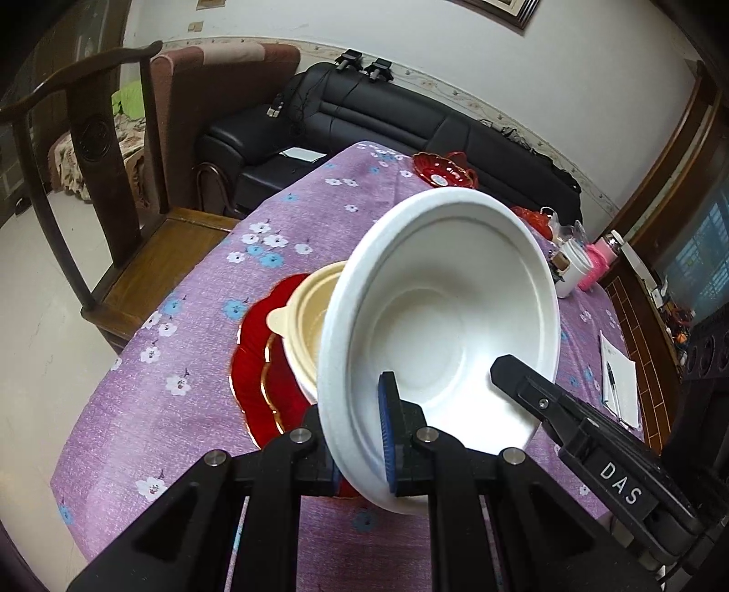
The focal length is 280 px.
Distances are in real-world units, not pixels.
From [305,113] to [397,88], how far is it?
52.0 cm

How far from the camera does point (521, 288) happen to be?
131 millimetres

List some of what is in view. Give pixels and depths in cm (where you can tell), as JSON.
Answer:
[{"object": "pen", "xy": [612, 381]}, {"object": "red dish", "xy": [439, 170], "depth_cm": 63.6}, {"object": "cream bowl", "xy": [305, 313], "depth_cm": 17.9}, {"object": "white jar", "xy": [571, 267], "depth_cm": 44.8}, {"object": "red plate", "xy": [264, 378], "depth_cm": 20.0}, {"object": "white bowl", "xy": [437, 328], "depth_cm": 14.2}]

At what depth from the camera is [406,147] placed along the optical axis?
4.171ft

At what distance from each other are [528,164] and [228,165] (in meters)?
1.535

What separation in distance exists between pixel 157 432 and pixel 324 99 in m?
1.599

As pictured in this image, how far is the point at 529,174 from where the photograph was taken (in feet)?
4.044

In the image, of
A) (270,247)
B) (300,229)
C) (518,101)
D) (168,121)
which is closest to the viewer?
(270,247)

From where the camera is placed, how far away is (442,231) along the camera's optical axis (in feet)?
0.370

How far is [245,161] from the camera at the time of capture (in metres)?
1.021

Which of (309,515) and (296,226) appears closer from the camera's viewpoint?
(309,515)

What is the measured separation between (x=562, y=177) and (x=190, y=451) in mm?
1923

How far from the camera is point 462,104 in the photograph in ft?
4.081

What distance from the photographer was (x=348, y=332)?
76mm

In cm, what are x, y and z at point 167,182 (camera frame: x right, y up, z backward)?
(-89.1, 56.6, -94.7)

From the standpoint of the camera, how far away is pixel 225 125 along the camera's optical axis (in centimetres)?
95.7

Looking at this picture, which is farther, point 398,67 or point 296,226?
point 398,67

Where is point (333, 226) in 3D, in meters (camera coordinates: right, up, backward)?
(-0.041, 0.110, -0.370)
